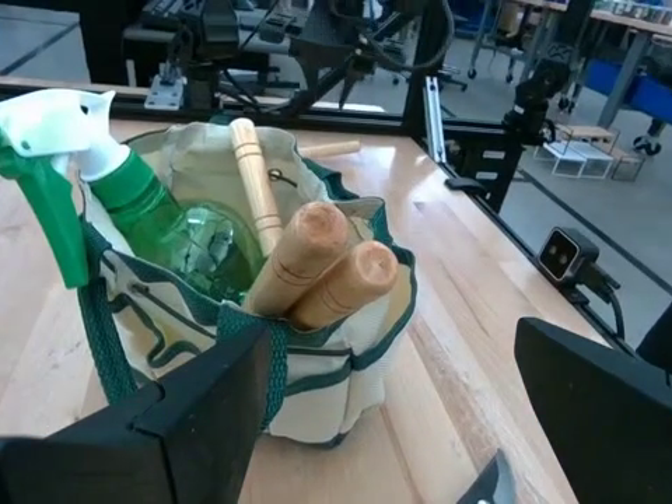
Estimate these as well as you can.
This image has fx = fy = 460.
wrist view, fingers at the green spray bottle at <107, 177>, up or down?

up

what sideways move puts the gripper in line with the green spray bottle at <107, 177>? Give it in centimetres.

left: 12.1

Moving forward 5 cm along where it's aimed, does the hand stay short of the green spray bottle at <107, 177>? Write 1 for yes and 0 for no.

1

